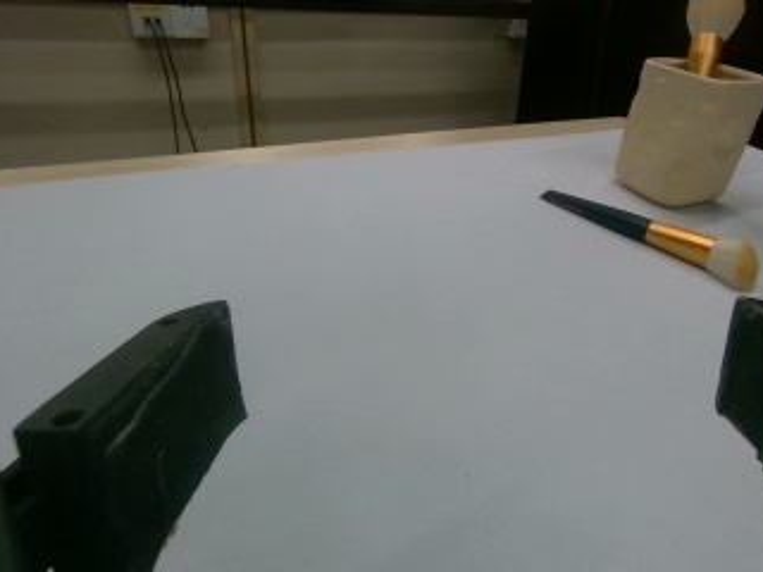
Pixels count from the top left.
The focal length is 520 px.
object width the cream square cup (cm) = 9.4
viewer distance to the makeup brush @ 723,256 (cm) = 34.4
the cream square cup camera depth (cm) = 39.8
